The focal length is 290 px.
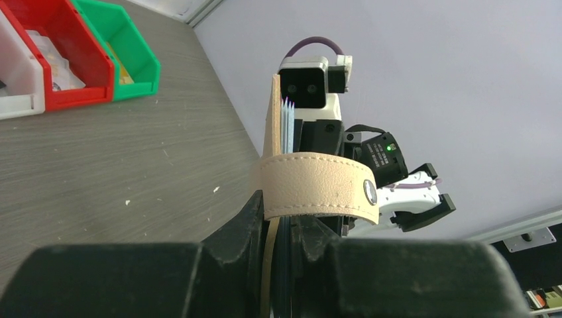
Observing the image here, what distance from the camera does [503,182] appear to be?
73.0 centimetres

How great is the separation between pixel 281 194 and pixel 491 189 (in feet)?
2.77

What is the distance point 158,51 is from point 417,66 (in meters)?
0.69

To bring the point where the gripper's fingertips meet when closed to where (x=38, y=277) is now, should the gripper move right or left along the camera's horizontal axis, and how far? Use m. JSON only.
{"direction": "left", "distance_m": 0.025}

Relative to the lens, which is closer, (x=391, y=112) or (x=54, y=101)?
(x=54, y=101)

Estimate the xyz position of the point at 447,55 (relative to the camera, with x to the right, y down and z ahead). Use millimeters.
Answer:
(429, -272, 732)

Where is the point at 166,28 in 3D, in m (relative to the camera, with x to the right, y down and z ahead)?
(-0.335, -0.388, 0.835)

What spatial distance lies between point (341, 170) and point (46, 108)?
1.599 feet

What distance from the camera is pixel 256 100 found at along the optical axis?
0.94m

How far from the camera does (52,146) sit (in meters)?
0.43

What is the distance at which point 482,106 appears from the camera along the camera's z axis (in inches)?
28.38

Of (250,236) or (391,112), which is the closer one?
(250,236)

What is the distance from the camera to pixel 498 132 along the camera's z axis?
0.72 meters

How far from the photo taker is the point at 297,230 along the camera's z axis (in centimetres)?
9.1

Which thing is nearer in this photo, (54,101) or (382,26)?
(54,101)

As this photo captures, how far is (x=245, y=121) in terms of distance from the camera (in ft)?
3.17

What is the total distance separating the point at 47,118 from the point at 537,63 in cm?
100.6

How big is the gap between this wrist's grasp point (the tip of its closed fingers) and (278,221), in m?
0.04

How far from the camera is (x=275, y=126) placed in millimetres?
126

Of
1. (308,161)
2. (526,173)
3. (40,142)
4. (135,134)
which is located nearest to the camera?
(308,161)

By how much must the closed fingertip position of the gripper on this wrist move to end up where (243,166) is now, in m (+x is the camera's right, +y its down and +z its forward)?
(-0.107, -0.001, 0.696)

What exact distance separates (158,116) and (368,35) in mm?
596

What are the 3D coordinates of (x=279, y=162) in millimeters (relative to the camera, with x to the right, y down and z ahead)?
(-1, 1, 110)

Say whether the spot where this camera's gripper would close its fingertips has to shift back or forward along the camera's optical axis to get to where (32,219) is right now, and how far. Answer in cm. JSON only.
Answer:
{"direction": "forward", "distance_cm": 21.7}

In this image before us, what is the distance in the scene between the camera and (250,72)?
0.94m

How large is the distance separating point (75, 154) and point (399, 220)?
1.863 ft

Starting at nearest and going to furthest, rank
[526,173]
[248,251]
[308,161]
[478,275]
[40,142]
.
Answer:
[478,275] → [248,251] → [308,161] → [40,142] → [526,173]
